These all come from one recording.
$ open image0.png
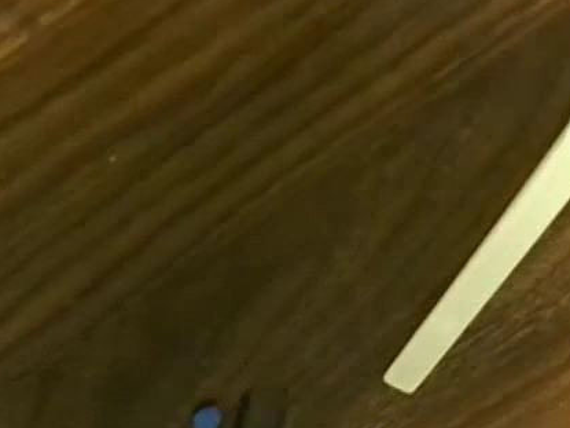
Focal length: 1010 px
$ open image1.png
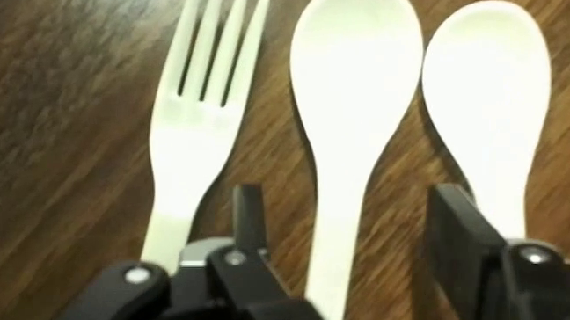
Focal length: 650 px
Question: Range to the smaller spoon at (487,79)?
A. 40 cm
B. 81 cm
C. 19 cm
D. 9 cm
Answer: C

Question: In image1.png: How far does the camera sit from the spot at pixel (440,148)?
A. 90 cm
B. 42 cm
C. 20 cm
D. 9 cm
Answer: C

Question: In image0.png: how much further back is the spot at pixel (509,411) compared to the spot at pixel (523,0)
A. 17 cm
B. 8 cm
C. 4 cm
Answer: C

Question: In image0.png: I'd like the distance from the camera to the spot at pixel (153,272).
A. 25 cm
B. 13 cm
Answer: A

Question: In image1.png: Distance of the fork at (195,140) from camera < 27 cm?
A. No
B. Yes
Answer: B

